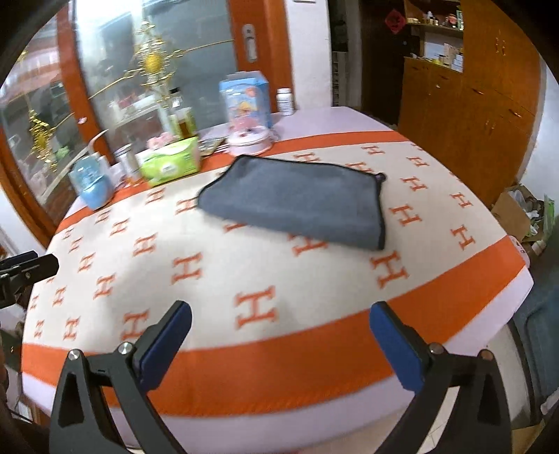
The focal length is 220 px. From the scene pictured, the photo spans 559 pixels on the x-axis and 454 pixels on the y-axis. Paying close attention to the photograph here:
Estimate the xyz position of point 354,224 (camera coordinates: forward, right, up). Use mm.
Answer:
(276, 100, 21)

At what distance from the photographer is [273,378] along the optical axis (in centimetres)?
18.5

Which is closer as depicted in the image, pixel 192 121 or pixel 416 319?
pixel 416 319

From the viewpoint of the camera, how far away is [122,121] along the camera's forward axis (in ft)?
1.944

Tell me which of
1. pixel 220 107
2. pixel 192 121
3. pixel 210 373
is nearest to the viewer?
pixel 210 373

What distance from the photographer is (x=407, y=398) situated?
147mm

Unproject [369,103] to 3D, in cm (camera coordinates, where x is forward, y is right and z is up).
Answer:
(262.5, 138.0, 211.8)

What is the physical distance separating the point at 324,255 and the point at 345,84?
3.413 metres

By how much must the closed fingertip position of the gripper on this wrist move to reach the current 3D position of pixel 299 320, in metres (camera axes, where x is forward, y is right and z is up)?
(0.097, 0.020, -0.052)

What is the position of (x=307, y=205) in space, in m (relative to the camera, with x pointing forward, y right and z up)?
(0.322, 0.041, 0.052)

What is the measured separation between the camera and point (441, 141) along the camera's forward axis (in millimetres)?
1381

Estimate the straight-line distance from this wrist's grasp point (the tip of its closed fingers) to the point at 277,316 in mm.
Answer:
113

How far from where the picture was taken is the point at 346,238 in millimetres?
275

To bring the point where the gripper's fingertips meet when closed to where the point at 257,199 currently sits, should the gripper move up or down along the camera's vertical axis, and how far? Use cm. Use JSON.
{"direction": "up", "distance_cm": 10.2}

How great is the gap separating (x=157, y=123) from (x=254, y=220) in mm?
733

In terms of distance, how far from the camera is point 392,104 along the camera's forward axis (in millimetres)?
2149

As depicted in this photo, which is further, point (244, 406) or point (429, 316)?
point (429, 316)

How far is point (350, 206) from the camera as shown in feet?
1.009

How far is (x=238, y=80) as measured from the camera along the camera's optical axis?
471 mm

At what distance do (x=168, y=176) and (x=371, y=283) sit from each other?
46.8 cm

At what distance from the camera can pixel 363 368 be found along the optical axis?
0.591ft

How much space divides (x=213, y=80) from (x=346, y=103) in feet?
9.794

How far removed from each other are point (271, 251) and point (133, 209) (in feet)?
1.164

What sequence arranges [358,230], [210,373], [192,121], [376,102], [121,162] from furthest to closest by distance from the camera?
[376,102] → [192,121] → [121,162] → [358,230] → [210,373]

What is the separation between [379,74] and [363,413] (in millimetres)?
3397

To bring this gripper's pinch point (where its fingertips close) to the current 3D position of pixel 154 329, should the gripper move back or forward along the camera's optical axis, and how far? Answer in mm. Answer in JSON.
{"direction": "back", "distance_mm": 46}
